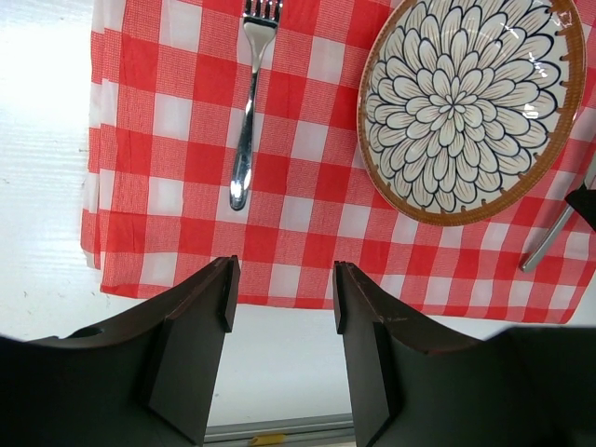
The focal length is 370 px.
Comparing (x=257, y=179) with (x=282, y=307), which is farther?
(x=282, y=307)

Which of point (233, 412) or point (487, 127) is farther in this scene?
point (233, 412)

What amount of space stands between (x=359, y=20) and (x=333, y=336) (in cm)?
30.1

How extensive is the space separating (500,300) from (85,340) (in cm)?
44.1

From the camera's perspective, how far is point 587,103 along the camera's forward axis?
35.3 centimetres

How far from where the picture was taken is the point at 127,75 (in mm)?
256

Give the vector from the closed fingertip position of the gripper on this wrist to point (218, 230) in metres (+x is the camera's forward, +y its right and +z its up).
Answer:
(0.168, -0.063, 0.014)

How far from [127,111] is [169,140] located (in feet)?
0.114

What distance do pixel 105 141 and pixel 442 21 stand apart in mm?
275

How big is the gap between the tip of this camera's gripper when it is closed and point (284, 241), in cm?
18.3

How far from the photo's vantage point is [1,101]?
0.818 feet

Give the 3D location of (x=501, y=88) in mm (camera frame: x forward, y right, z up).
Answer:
(321, 180, 123)

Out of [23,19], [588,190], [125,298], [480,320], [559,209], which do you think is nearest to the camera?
[23,19]

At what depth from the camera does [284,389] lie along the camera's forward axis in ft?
1.345

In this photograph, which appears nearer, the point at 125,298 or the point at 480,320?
the point at 125,298

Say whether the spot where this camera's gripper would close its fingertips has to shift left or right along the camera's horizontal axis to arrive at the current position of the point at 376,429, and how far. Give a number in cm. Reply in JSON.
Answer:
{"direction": "right", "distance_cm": 2.3}

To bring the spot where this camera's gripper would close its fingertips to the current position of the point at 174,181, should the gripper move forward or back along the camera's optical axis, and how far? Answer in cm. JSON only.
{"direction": "forward", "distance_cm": 14.5}

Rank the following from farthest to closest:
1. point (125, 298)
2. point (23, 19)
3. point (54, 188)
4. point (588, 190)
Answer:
point (588, 190) → point (125, 298) → point (54, 188) → point (23, 19)

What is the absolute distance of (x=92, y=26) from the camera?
24.5 centimetres

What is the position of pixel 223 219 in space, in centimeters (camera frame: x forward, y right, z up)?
(31.5, -6.4, 0.7)

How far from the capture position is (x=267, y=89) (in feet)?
0.926

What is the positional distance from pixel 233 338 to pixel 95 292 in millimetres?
134

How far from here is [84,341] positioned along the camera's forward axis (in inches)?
2.60

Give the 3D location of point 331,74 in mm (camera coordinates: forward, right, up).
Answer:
(288, 26, 120)

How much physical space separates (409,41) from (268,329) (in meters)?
0.290

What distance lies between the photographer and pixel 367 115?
0.931ft

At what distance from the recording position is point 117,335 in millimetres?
72
